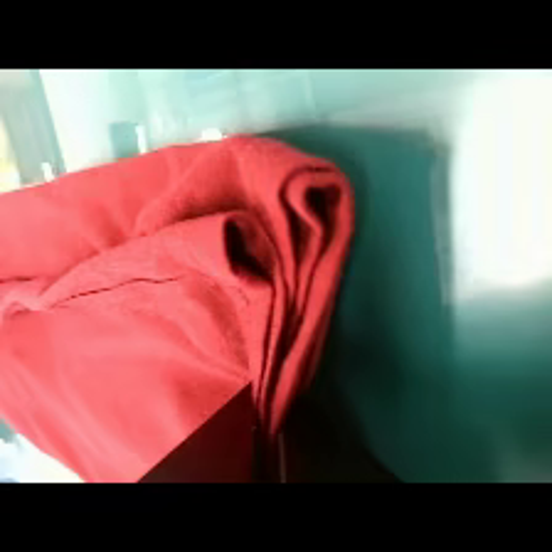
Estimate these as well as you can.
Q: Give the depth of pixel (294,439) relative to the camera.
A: About 124 mm.
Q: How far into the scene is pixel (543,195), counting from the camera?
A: About 112 mm.
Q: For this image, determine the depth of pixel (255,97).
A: About 157 mm.
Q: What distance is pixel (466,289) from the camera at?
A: About 130 mm.
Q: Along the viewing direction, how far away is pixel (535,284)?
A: About 119 mm.
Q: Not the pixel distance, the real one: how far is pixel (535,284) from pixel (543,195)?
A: About 19 mm.
